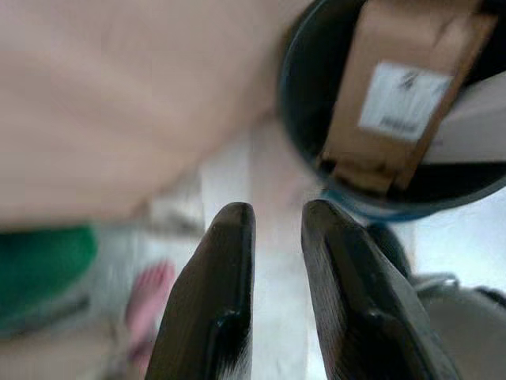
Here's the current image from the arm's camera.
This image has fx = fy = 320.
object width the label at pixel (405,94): 3.3 in
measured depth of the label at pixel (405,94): 15.5 in
